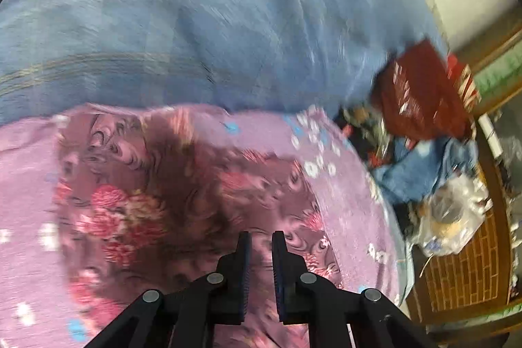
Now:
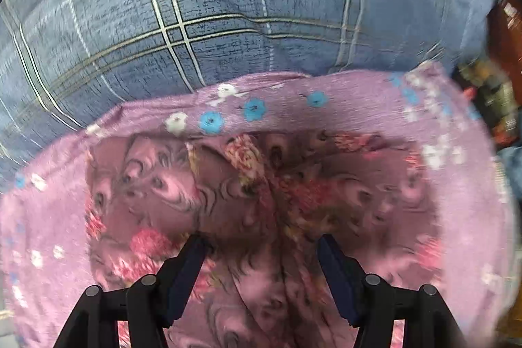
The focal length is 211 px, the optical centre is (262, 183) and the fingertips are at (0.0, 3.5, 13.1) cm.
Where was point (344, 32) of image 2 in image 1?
[258, 84]
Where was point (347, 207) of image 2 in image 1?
[255, 189]
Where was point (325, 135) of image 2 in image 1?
[237, 150]
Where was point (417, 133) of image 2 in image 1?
[301, 154]
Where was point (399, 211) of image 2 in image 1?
[288, 195]
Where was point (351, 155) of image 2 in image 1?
[255, 162]
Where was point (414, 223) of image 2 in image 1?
[300, 203]
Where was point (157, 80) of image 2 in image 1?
[126, 93]
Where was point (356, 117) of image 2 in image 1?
[258, 141]
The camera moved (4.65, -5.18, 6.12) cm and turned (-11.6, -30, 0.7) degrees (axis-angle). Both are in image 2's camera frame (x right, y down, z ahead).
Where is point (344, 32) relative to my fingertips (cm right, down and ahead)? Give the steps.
In image 1: (258, 84)
Lens distortion: too large to triangulate
Depth ≈ 14.3 cm
Right of the camera ≈ 7.3 cm
Down from the camera ≈ -13.6 cm
Offset = (right, down, depth) − fingertips = (7.3, -13.6, 14.3) − (0.0, 3.5, 13.1) = (7.3, -17.1, 1.2) cm
Between the fingers? no
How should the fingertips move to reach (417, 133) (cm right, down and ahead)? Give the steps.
In image 1: (301, 154)
Lens distortion: too large to triangulate
Depth ≈ 16.3 cm
Right of the camera ≈ 15.2 cm
Down from the camera ≈ -4.9 cm
Offset = (right, down, depth) − fingertips = (15.2, -4.9, 16.3) − (0.0, 3.5, 13.1) = (15.2, -8.4, 3.2) cm
Between the fingers? no
